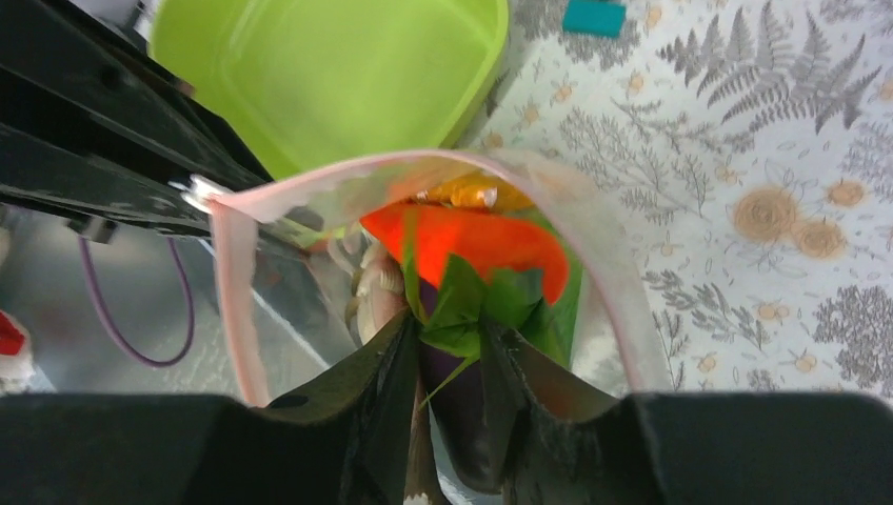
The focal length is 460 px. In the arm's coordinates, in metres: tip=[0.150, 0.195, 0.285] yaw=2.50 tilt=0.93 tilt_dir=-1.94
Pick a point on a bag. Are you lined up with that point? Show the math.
Bag: pixel (311, 205)
Going straight down, the gripper lands at: (557, 278)
Offset right in the picture ~ -0.047 m
Offset up in the picture ~ 0.036 m
Picture right, in the arm's axes = (cos(yaw), sin(yaw)) = (cos(2.50), sin(2.50)) = (-0.801, 0.598)
Picture up, in the arm's axes = (-sin(yaw), cos(yaw)) = (-0.598, -0.801)
Move = offset right * picture right + offset up * picture up = -0.047 * (-0.801, 0.598) + 0.036 * (-0.598, -0.801) = (0.016, -0.057) m
Goal = tip + move = (0.150, 0.195) + (0.016, -0.057) = (0.166, 0.138) m
Length of the move = sqrt(0.016**2 + (-0.057)**2) = 0.059 m
Lined up (within 0.02 m)? 0.059 >= 0.02, so no
